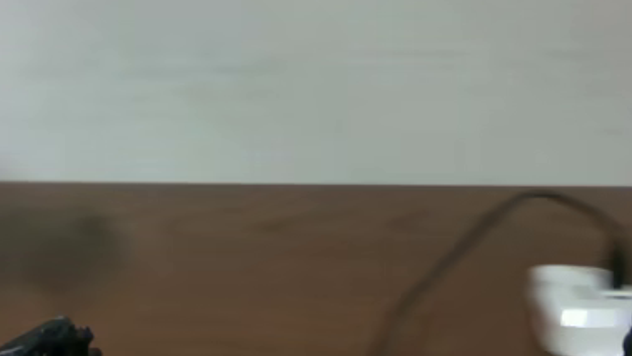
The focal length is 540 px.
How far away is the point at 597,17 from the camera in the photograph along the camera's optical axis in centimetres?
54.1

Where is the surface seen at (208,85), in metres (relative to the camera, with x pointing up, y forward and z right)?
(0.105, 0.621, -0.122)

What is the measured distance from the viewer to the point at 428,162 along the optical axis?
2.054 feet

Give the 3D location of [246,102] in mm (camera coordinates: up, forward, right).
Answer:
(87, 624, -79)

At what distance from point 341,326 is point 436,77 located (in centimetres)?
30.4

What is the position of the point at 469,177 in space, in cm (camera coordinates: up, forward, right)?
(0.1, 62.7, 18.1)

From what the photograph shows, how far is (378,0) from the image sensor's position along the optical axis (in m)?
0.56

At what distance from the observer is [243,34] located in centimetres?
59.3

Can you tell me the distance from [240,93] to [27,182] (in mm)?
309

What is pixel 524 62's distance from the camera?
56.8 cm

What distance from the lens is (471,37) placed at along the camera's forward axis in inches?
22.23

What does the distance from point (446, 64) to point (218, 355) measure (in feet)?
1.24

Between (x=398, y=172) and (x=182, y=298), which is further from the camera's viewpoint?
(x=398, y=172)

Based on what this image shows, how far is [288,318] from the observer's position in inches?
16.83

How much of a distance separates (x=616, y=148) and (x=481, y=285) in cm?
27.6

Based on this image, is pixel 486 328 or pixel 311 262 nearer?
pixel 486 328

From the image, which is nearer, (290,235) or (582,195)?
(290,235)

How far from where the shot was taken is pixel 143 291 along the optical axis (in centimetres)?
47.6

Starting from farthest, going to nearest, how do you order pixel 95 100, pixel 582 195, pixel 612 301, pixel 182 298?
pixel 95 100 → pixel 582 195 → pixel 182 298 → pixel 612 301

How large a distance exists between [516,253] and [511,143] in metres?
0.16

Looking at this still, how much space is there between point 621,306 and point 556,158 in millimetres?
310

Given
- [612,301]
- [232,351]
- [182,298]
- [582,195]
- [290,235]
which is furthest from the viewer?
[582,195]

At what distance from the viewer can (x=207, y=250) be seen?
20.89 inches
